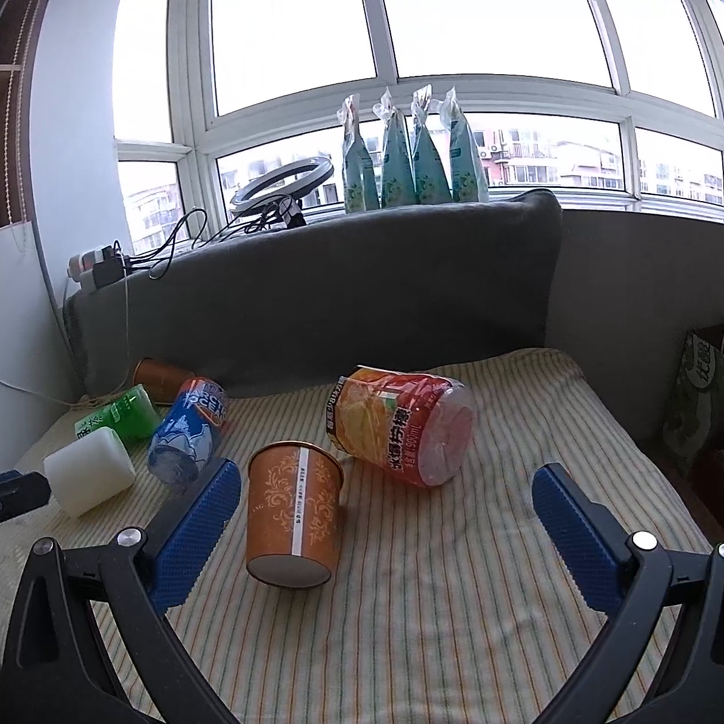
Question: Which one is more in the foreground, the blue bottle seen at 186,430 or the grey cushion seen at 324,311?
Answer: The blue bottle

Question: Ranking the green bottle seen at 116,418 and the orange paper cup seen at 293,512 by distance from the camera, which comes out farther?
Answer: The green bottle

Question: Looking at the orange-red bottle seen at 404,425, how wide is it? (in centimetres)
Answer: Approximately 7.4 centimetres

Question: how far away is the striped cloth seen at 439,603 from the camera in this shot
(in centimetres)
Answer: Approximately 17.1 centimetres

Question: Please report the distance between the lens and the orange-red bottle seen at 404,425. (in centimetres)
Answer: Approximately 22.9 centimetres

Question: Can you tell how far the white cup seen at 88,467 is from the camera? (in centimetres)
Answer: Approximately 24.8 centimetres

